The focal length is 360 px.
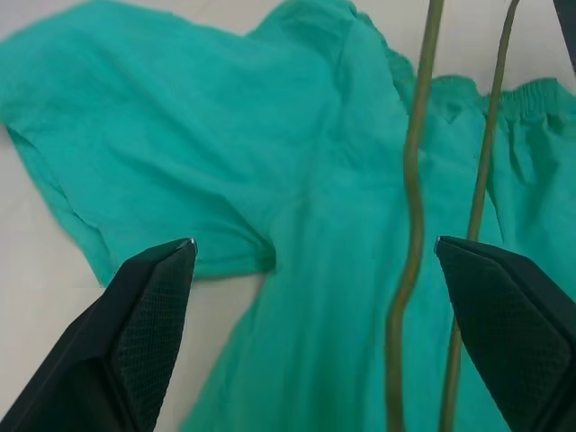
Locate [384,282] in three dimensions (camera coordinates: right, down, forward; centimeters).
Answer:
(5.0, 3.3, 18.5)

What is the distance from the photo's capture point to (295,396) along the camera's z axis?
0.16 metres

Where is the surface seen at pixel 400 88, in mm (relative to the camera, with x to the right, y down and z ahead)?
(81, -94, 256)

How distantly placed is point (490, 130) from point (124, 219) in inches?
9.78

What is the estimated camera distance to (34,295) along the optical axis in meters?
0.19

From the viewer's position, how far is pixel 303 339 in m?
0.17

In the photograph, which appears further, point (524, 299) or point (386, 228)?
point (386, 228)

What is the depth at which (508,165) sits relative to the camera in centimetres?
23.4

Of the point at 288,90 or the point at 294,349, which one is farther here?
the point at 288,90

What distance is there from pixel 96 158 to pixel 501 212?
0.25 meters

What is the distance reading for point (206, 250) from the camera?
0.629ft

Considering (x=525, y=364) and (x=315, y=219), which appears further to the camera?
(x=315, y=219)

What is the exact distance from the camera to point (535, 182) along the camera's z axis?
22.5 centimetres

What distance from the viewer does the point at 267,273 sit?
0.643ft

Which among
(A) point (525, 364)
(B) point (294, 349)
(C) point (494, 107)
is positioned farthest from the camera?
(C) point (494, 107)

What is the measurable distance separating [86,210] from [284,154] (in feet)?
0.40

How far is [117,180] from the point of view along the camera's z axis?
8.31 inches

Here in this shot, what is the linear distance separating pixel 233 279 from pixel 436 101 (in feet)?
0.66

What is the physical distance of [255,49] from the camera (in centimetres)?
26.2

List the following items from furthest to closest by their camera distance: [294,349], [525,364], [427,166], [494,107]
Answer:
[494,107], [427,166], [294,349], [525,364]

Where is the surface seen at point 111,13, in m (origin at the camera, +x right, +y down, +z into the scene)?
(-0.109, -0.125, 0.214)

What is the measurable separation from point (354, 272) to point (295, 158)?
85mm

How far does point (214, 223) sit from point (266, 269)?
3.9cm
